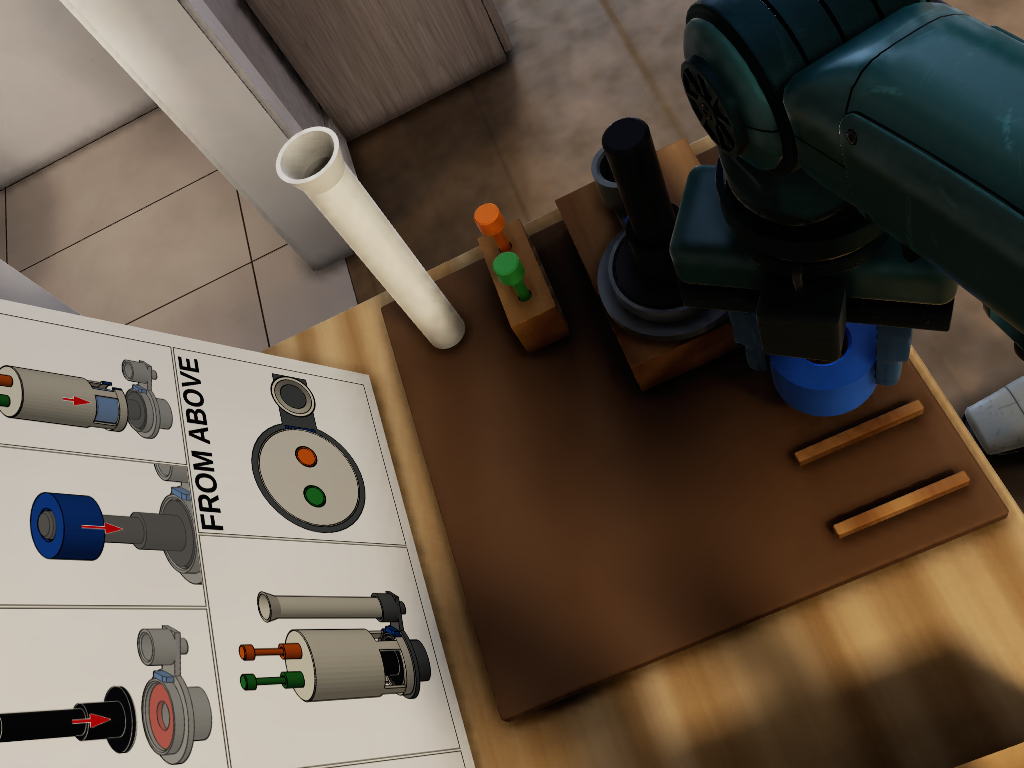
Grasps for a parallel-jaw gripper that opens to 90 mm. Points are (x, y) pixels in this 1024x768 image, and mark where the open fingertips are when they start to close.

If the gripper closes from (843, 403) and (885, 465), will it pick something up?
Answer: Yes

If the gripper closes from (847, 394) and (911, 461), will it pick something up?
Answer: Yes

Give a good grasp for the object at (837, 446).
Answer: [[844, 414], [871, 459]]

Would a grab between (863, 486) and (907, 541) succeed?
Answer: Yes

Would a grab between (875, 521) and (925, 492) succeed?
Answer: No

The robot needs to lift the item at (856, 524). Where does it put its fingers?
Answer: [[886, 482], [915, 532]]

